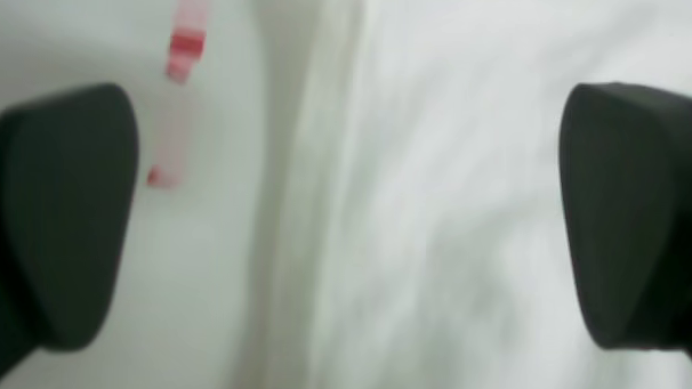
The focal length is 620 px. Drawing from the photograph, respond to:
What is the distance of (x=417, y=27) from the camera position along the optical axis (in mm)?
187

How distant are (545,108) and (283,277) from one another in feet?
0.302

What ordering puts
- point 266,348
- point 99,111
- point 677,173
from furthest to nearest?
1. point 266,348
2. point 99,111
3. point 677,173

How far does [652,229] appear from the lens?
7.4 centimetres

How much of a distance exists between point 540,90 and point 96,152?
13.5cm

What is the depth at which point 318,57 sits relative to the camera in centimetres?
18.5

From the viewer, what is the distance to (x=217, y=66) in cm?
18.3

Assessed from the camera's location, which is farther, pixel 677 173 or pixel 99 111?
pixel 99 111

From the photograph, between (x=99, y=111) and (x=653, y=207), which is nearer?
(x=653, y=207)

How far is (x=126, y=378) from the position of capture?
0.554 ft

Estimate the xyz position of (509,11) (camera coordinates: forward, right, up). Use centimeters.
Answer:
(18.9, 5.1, 5.7)

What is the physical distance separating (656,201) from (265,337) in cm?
12.1

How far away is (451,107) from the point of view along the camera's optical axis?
184mm

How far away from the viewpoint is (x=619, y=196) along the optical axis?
0.082m

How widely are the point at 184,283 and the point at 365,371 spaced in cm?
5.5

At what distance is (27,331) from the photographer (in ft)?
0.276

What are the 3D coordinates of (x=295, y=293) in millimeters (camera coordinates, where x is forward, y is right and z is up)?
(174, -14, -27)

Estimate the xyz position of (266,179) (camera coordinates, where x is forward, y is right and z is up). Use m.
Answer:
(0.178, -0.023, 0.005)

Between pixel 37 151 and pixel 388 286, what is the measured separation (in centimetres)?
11.2

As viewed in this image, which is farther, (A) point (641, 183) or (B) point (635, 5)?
(B) point (635, 5)

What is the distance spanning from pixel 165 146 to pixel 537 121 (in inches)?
4.31

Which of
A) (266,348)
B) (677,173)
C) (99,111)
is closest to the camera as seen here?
(677,173)

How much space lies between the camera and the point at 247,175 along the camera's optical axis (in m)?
0.178
